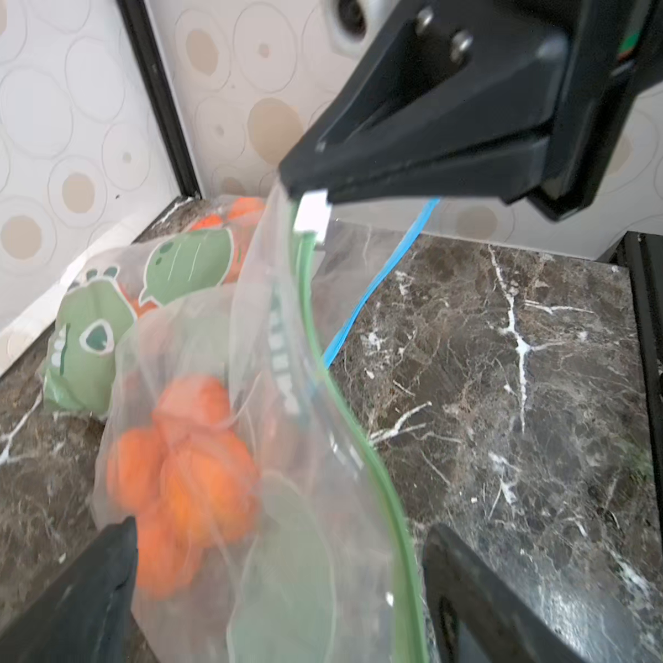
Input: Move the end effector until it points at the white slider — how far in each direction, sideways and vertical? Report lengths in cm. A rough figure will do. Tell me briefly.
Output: 1 centimetre to the right and 7 centimetres up should do it.
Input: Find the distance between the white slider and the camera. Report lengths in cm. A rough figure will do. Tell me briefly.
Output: That's 13 centimetres.
